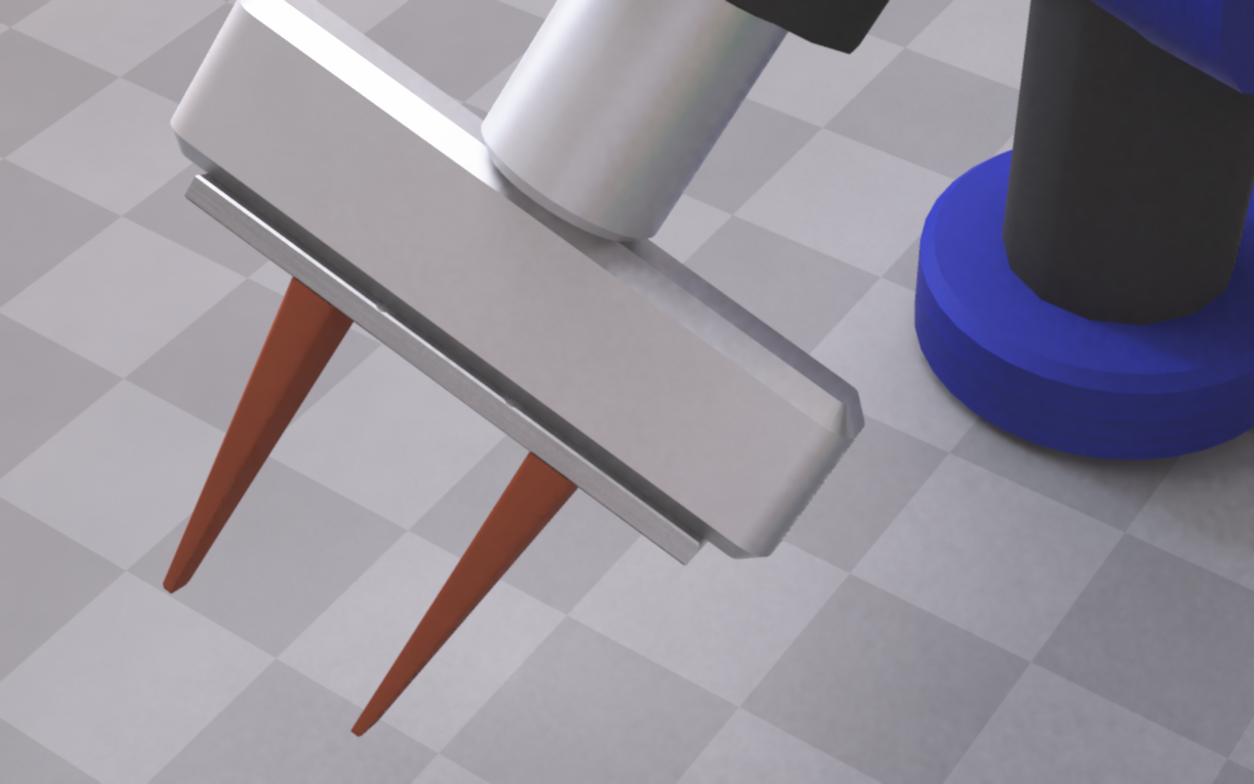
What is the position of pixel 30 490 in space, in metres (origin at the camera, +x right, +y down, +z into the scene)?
(-0.178, 0.029, 0.658)

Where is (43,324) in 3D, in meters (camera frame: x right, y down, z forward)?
(-0.188, -0.022, 0.711)

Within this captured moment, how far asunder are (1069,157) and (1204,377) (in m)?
0.08

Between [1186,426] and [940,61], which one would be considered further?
[940,61]

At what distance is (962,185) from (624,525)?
0.16 meters

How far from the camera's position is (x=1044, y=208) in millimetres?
636

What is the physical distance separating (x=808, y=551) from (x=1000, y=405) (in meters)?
0.07

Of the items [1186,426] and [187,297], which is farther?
[187,297]

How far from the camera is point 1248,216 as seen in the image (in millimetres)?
681

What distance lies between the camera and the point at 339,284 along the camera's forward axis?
46.5 cm

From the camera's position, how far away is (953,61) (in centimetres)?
80.2

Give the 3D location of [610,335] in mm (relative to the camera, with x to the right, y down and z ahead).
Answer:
(-3, -11, 450)

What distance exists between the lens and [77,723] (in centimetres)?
59.5

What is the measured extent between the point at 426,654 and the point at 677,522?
0.07 metres

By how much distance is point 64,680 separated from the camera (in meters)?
0.61

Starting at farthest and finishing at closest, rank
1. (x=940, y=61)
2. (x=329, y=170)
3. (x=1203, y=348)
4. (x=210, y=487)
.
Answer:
(x=940, y=61) → (x=1203, y=348) → (x=210, y=487) → (x=329, y=170)

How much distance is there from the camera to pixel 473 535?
0.64 meters

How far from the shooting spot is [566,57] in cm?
43.3

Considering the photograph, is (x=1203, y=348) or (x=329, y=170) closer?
(x=329, y=170)

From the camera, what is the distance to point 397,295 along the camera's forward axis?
46.1cm

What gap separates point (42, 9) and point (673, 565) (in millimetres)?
371

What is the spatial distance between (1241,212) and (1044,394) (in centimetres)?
7.6

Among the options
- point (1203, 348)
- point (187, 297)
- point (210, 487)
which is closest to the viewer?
point (210, 487)
